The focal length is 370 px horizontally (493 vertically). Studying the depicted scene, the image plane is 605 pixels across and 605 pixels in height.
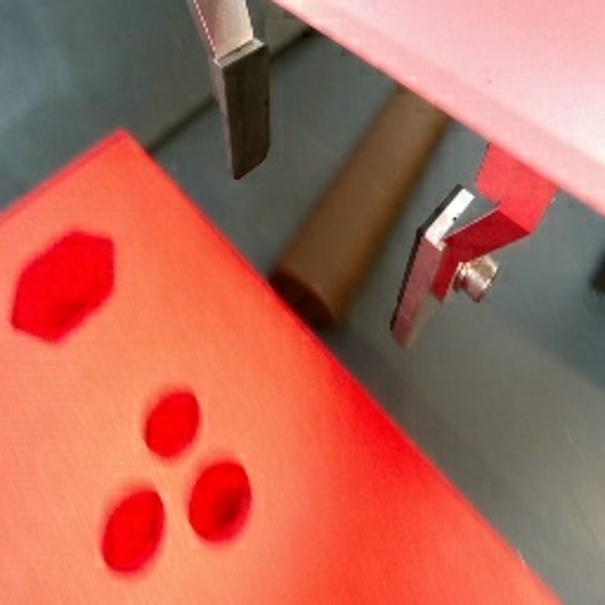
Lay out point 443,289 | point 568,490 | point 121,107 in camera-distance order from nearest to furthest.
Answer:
point 443,289, point 568,490, point 121,107

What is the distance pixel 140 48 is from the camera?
21.2cm

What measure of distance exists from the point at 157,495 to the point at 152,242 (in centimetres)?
6.2

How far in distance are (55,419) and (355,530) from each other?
0.080m

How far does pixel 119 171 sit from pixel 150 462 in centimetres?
9.0

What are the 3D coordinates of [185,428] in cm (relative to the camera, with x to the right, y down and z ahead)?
(-3.1, 2.6, 10.5)

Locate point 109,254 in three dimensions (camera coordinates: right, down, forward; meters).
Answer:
(-0.067, -0.014, 0.132)

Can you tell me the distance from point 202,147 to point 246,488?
17.5 cm

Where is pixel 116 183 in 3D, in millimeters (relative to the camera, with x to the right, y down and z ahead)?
(-67, -34, 138)

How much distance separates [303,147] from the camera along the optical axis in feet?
0.704

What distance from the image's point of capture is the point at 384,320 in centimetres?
16.0

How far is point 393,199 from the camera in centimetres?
16.7

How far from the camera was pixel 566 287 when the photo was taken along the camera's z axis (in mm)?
159

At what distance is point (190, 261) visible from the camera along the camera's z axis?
11.7 centimetres

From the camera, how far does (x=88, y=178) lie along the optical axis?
0.141 m

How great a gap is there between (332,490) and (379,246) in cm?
9.9

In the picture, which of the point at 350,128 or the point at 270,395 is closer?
the point at 270,395

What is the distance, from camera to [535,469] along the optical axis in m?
0.128

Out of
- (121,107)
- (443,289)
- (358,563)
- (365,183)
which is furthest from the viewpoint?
(121,107)

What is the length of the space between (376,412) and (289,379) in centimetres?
2.3

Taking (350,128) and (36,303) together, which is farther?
(350,128)

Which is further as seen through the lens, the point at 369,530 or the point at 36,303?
the point at 36,303

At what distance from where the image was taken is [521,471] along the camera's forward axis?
128 mm
